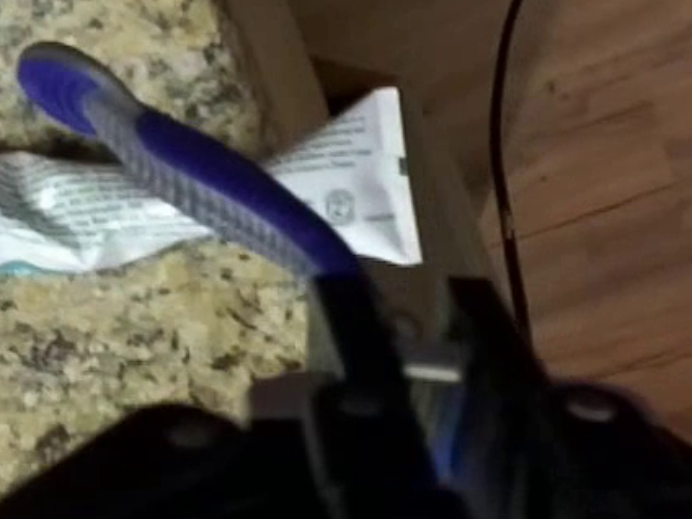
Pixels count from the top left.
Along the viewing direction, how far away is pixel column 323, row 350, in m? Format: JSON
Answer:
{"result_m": 0.158}
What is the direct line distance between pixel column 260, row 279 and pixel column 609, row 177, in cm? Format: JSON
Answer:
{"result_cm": 106.5}
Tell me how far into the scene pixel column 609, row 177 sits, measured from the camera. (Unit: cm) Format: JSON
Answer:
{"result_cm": 141.8}
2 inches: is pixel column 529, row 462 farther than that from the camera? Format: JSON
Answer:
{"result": true}
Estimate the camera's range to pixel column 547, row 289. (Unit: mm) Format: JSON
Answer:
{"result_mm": 1485}
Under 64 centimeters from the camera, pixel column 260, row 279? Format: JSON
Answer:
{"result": true}
